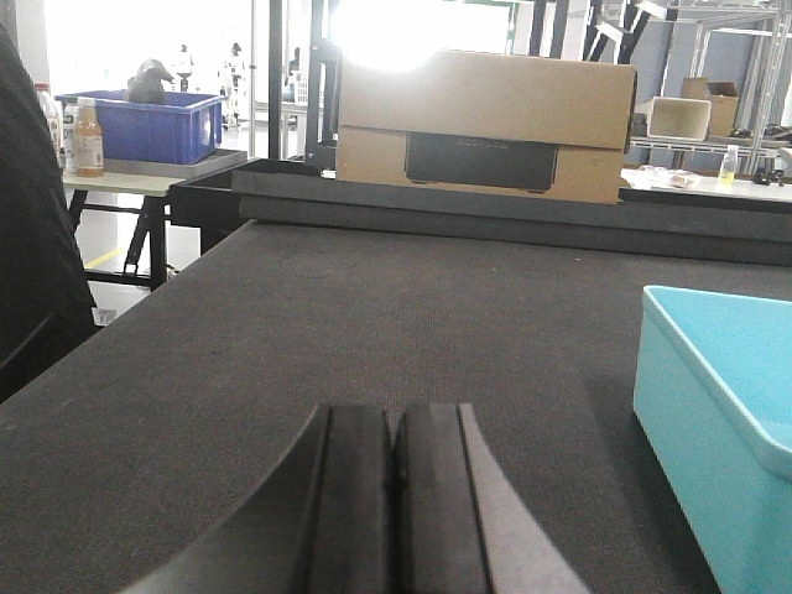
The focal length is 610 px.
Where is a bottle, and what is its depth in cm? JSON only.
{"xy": [87, 136], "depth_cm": 166.0}
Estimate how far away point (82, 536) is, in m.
0.326
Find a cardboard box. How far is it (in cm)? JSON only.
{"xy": [482, 123], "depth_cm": 102.8}
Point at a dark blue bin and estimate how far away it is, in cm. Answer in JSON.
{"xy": [144, 123], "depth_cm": 179.1}
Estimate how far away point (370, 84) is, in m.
1.027
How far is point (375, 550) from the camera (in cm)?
7.4
